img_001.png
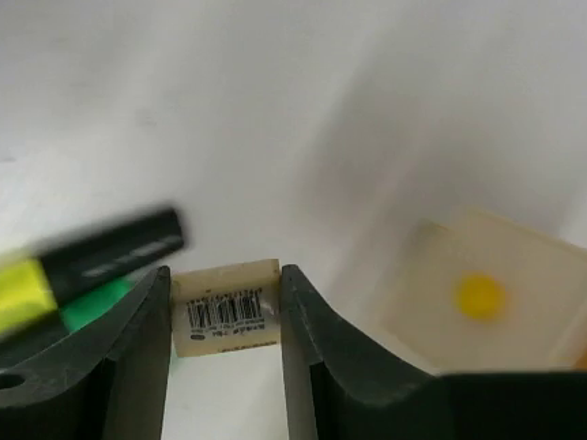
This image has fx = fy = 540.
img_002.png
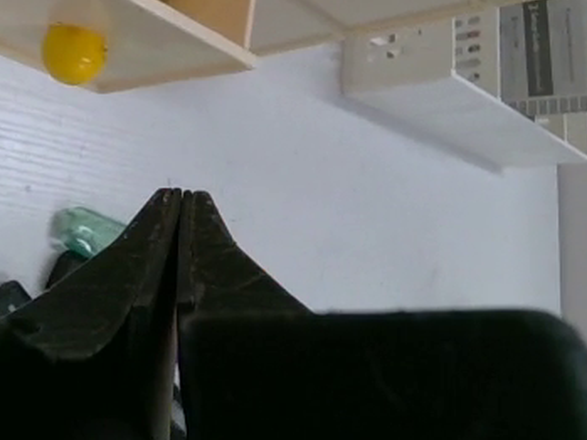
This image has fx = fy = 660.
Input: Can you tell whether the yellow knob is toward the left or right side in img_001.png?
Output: right
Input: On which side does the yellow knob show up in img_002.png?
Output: left
